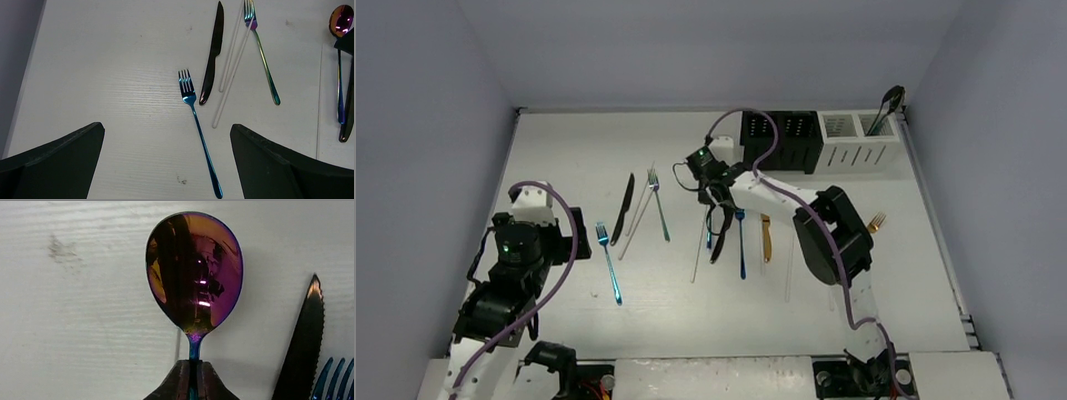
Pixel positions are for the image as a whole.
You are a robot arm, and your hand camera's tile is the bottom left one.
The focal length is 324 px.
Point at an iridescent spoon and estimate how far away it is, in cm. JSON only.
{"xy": [194, 275], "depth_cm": 12.5}
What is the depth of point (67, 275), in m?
0.171
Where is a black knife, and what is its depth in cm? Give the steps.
Pixel: (300, 349)
Endpoints: (289, 344), (319, 353)
Apparent span = √((319 − 289)² + (353 − 344)²) = 31 px
Physical span ≈ 1.5 cm
Depth = focal length × physical span ÷ apparent span = 324 × 1.5 ÷ 31 = 15.7 cm
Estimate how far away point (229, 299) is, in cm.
13.0
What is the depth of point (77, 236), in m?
0.168
